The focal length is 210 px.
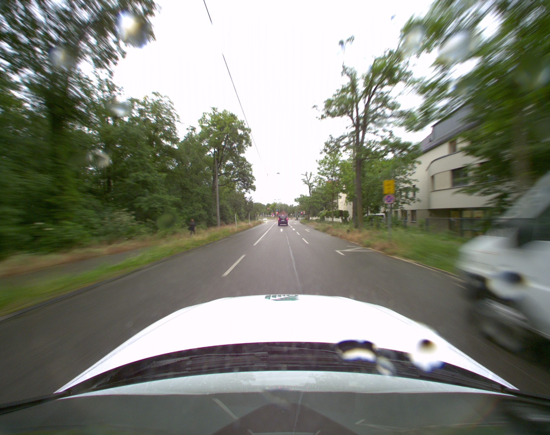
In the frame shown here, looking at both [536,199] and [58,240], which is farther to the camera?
[58,240]

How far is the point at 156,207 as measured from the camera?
1835 cm

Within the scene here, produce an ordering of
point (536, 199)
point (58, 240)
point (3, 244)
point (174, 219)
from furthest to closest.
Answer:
point (174, 219)
point (58, 240)
point (3, 244)
point (536, 199)

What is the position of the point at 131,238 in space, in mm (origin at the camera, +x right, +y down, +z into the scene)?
(-11121, 1660, 15515)

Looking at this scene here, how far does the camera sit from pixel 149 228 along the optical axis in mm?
19073

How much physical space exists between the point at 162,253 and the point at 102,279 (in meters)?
3.40

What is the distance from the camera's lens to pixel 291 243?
40.4 feet

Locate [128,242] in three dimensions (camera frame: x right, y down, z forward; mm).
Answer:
(-10973, 1858, 15052)

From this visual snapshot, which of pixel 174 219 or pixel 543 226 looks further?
pixel 174 219

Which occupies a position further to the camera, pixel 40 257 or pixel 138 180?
pixel 138 180

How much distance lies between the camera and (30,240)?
10574 mm

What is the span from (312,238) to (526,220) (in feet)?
41.8

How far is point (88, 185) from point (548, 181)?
2055cm

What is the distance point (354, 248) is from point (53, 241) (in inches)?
588

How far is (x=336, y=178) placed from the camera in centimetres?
2182

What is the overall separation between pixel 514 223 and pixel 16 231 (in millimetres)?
13814

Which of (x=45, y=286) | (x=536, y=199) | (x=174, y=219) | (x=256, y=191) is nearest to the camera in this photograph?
(x=536, y=199)

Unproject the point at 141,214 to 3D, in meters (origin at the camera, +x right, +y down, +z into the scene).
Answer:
(-13.36, -0.18, 20.03)

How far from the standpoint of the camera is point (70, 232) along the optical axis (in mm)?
10202

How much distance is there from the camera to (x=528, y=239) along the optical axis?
2.18 meters

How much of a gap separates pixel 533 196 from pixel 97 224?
883 inches

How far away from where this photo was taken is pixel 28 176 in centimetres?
880

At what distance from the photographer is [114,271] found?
6.53 m
